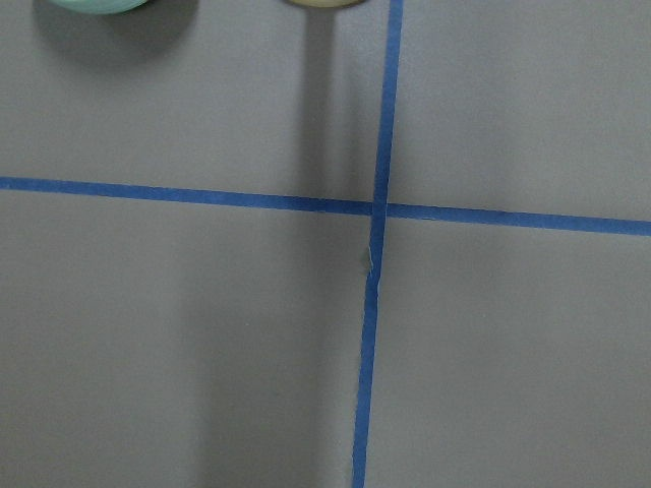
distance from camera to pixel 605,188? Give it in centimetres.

The depth is 33 cm.

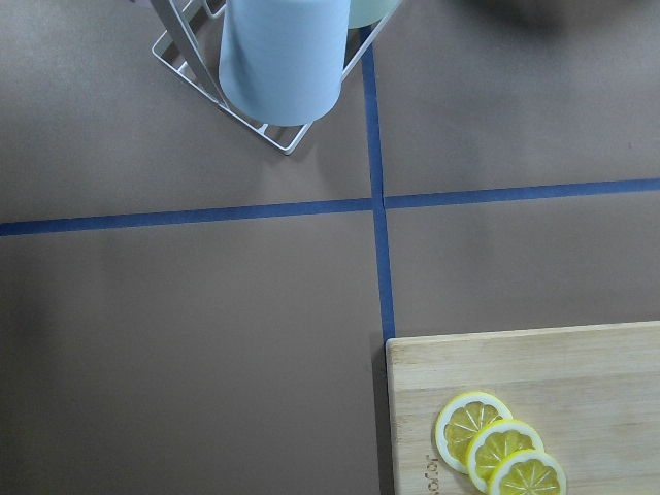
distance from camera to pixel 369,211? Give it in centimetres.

The depth is 38 cm.

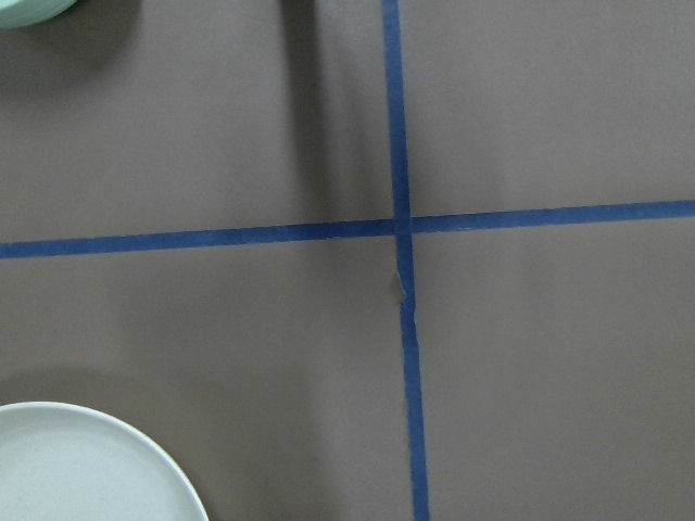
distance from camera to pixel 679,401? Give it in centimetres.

The depth is 31 cm.

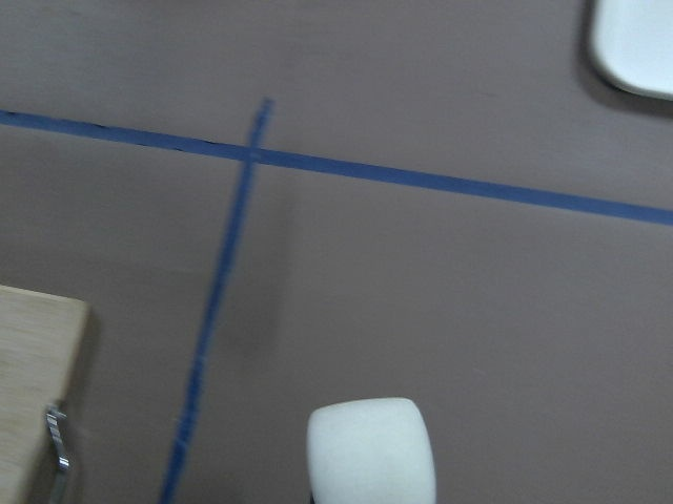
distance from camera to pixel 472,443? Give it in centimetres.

The depth is 29 cm.

